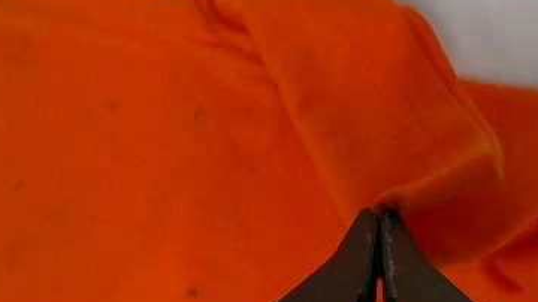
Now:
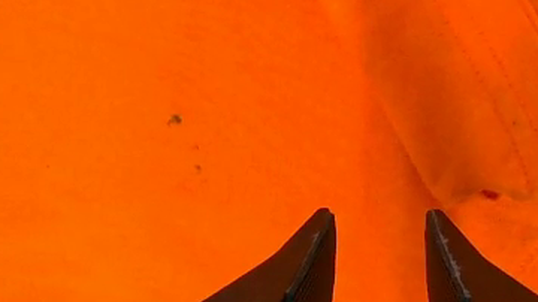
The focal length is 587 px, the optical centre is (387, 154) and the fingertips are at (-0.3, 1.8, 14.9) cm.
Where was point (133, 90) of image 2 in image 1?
[159, 268]
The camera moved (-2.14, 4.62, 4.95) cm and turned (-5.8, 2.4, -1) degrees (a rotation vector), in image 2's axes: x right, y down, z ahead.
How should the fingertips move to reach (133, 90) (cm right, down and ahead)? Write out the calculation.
In image 1: (159, 268)
Lens distortion: small
Without the rotation = (159, 268) rotated by (5.8, -2.4, 1) degrees = (132, 205)
Parallax in y = 205 - 90 = 115 px
Pixels from centre = 205 - 154 = 51 px
Depth = (focal length * move down - pixels from centre * move ahead) / parallax = (587 * 4.62 - 51 * 4.95) / 115 = (2711.94 - 252.45) / 115 = 2459.49 / 115 = 21.4 cm
Right of the camera = (x - centre x) * depth / focal length = (133 - 387) * 21.4 / 587 = -9.3 cm
Down from the camera = (y - centre y) * depth / focal length = (90 - 154) * 21.4 / 587 = -2.3 cm
From the fingertips = (right, down, depth) - fingertips = (-9.3, -2.3, 21.4) - (-0.3, 1.8, 14.9) = (-9.0, -4.1, 6.5) cm
Between the fingers? no
